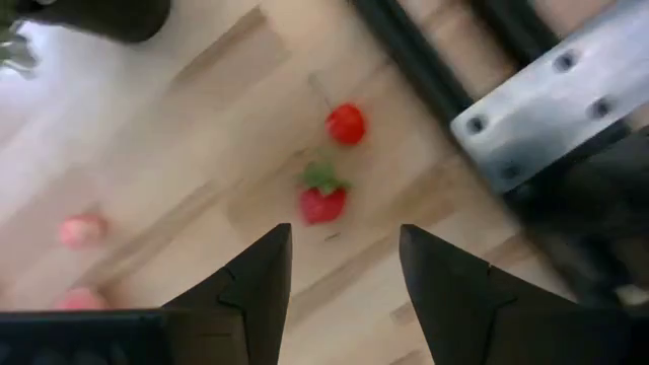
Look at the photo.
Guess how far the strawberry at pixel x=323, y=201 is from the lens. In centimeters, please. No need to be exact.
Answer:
about 21cm
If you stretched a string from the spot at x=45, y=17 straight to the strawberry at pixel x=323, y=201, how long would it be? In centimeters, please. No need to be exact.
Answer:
about 18cm
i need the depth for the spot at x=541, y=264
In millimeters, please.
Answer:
about 201mm
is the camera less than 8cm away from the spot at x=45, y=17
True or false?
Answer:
false
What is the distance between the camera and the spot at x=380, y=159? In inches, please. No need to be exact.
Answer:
about 8in
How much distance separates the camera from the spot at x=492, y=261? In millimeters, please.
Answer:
about 206mm
